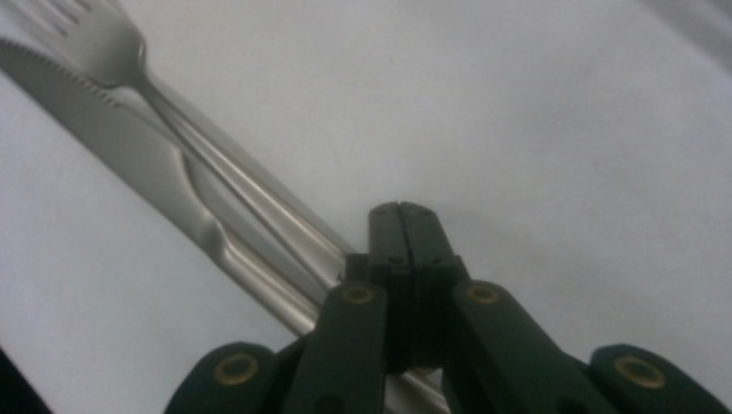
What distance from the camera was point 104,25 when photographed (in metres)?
0.13

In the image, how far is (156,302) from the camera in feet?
0.39

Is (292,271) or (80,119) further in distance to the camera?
(80,119)

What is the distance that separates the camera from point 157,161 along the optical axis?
122 millimetres

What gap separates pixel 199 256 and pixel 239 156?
3.4 cm

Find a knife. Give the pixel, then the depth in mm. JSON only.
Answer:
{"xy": [130, 147], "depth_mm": 124}

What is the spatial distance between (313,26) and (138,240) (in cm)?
9.0

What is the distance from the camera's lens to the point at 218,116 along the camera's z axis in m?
0.12

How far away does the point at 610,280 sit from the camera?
10.6cm

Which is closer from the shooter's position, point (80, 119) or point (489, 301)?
point (489, 301)

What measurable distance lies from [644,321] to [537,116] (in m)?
0.07

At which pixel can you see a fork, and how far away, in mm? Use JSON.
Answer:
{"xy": [107, 49], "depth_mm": 127}

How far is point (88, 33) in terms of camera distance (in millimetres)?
128

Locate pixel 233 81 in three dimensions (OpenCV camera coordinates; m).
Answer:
(-0.043, -0.041, 0.122)

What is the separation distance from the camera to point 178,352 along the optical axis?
0.385 feet

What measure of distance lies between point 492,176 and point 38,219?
149 millimetres

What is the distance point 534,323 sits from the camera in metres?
0.06

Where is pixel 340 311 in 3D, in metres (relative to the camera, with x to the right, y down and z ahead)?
(-0.004, 0.018, 0.066)

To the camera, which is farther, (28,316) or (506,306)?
(28,316)
